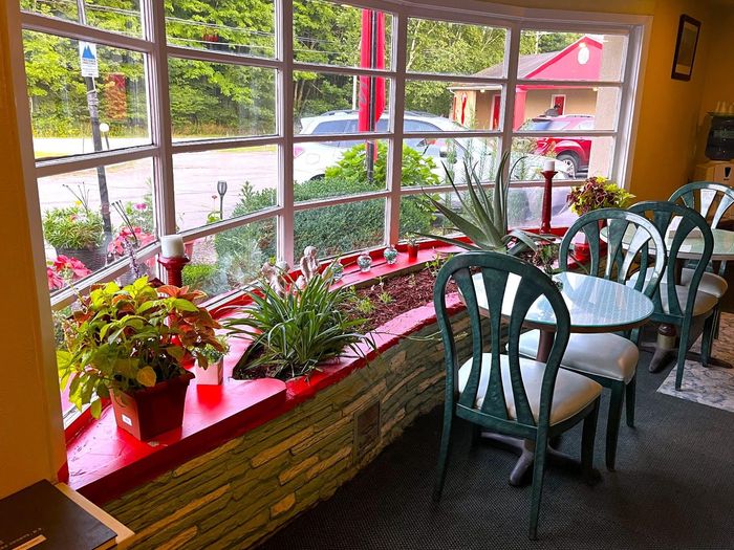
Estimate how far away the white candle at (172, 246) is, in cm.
189.3
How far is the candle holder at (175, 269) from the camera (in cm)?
189.2
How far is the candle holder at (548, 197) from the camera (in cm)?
383.6
